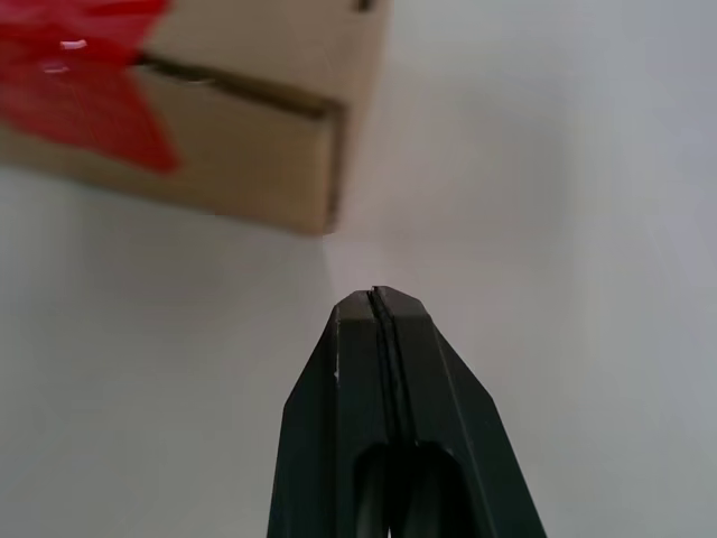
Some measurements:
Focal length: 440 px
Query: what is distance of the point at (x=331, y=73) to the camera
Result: I'd say 93 mm.
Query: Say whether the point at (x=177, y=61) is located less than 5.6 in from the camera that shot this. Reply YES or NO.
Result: YES
